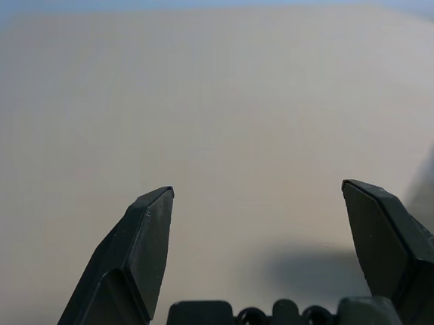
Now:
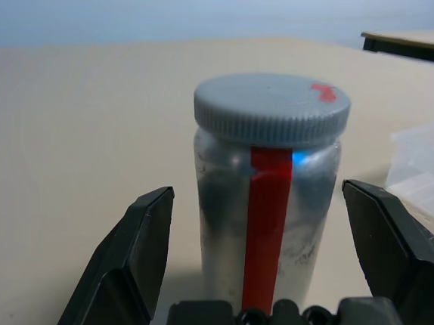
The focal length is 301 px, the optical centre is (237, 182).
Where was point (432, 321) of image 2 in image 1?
on the gripper
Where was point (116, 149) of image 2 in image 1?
[251, 146]
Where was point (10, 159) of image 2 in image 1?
[175, 150]
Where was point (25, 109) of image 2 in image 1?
[161, 99]
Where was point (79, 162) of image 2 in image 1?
[227, 156]
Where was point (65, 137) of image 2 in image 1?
[206, 131]
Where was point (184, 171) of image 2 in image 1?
[312, 171]
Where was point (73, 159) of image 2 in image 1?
[222, 154]
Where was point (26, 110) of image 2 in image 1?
[163, 101]
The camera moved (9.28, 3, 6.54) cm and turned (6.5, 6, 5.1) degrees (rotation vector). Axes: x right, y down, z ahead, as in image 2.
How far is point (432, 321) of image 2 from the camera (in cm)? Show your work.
Match in image 1: it moves with the camera, so can't triangulate
Depth by eye ≈ 7.4 cm
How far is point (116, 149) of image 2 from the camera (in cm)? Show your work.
Match in image 1: (251, 146)
Lens distortion: small
With the camera's turn undone = (251, 146) rotated by (-6.5, -6, -5.1) degrees = (218, 181)
Disparity in x = 218 − 116 = 102 px
Pixels from centre = 218 − 237 = -19 px
Depth = (focal length × move right − pixels from centre × move ahead) / disparity = (301 × 9.28 − (-19) × 6.54) / 102 = (2793.28 − (-124.26)) / 102 = 2917.54 / 102 = 28.6 cm
